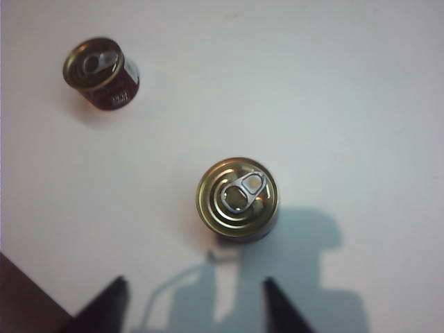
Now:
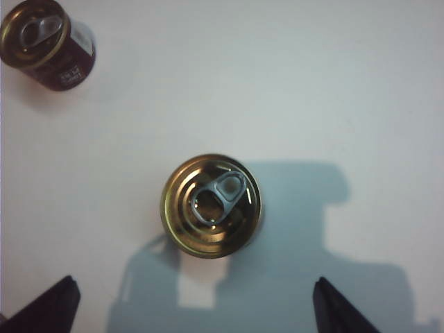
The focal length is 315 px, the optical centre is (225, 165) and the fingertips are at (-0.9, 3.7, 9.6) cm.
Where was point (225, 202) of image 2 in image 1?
[248, 195]
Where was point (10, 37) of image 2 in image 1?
[73, 66]
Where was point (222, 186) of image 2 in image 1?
[246, 182]
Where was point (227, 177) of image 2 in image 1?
[250, 175]
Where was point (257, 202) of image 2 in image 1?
[275, 195]
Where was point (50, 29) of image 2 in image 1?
[108, 61]
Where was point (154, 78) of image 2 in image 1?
[188, 102]
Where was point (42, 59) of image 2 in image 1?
[101, 83]
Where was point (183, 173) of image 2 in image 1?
[215, 172]
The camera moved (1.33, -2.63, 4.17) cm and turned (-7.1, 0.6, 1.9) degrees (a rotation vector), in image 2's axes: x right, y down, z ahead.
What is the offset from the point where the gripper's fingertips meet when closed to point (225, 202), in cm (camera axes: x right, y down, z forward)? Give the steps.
Same point in image 1: (248, 195)
Lens distortion: small
Corrected for the turn = (248, 195) rotated by (7.1, -0.6, -1.9) degrees = (245, 155)
Shift in y = 155 − 202 = -47 px
Pixels from centre = 155 − 165 = -10 px
Depth = (focal length × move down − pixels from centre × move ahead) ÷ shift = (315 × (-2.63) − (-10) × 4.17) ÷ (-47) = (-828.45 − (-41.7)) ÷ (-47) = -786.75 ÷ (-47) = 16.7 cm
Right of the camera = (x − centre x) × depth ÷ focal length = (225 − 225) × 16.7 ÷ 315 = 0.0 cm
Down from the camera = (y − centre y) × depth ÷ focal length = (202 − 165) × 16.7 ÷ 315 = 2.0 cm
From the fingertips = (right, down, depth) − fingertips = (0.0, 2.0, 16.7) − (-0.9, 3.7, 9.6) = (0.9, -1.7, 7.1) cm
Would the fingertips close on that exact spot? no
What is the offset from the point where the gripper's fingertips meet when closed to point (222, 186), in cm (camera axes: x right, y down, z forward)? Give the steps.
Same point in image 1: (246, 182)
Lens distortion: small
Corrected for the turn = (246, 182) rotated by (7.1, -0.6, -1.9) degrees = (243, 142)
Shift in y = 142 − 186 = -44 px
Pixels from centre = 142 − 165 = -23 px
Depth = (focal length × move down − pixels from centre × move ahead) ÷ shift = (315 × (-2.63) − (-23) × 4.17) ÷ (-44) = (-828.45 − (-95.91)) ÷ (-44) = -732.54 ÷ (-44) = 16.6 cm
Right of the camera = (x − centre x) × depth ÷ focal length = (222 − 225) × 16.6 ÷ 315 = -0.2 cm
Down from the camera = (y − centre y) × depth ÷ focal length = (186 − 165) × 16.6 ÷ 315 = 1.1 cm
From the fingertips = (right, down, depth) − fingertips = (-0.2, 1.1, 16.6) − (-0.9, 3.7, 9.6) = (0.7, -2.6, 7.0) cm
Would the fingertips close on that exact spot? no
